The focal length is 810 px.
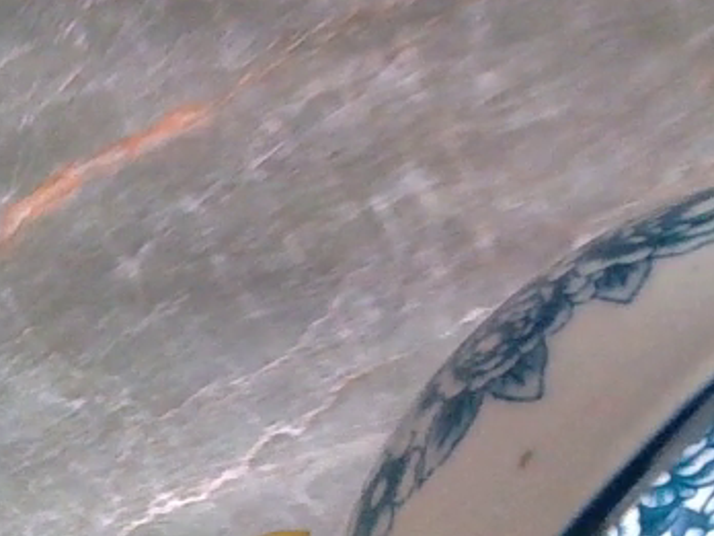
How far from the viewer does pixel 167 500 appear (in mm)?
204

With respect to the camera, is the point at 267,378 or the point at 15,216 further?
the point at 267,378

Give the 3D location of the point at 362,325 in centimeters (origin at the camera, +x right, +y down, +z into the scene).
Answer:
(0.1, 1.6, 22.2)

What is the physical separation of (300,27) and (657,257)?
0.517 feet

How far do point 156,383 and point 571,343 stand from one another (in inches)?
6.08

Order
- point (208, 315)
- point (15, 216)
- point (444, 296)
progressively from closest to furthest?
point (15, 216), point (208, 315), point (444, 296)

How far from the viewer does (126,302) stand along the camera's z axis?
0.195 meters

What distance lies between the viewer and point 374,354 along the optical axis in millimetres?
224

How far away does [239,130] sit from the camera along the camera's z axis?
7.93 inches

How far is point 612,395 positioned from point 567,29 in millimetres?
205

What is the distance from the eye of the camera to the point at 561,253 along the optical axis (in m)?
0.247

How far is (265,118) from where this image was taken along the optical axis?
0.204 meters

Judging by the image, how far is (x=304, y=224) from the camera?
0.693 feet

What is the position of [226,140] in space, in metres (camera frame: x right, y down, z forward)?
(-0.032, -0.032, 0.200)

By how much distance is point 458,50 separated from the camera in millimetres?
225

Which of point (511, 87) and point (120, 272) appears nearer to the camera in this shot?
point (120, 272)

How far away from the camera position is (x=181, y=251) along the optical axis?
0.199 metres

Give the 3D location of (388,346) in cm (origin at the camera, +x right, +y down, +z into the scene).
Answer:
(0.9, 2.2, 22.6)

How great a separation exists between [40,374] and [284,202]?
0.073 meters

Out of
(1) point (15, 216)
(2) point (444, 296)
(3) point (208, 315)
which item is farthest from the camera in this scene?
(2) point (444, 296)

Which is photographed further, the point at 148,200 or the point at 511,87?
the point at 511,87

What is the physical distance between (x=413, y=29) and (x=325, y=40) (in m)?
0.026

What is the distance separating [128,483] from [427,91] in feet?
0.424
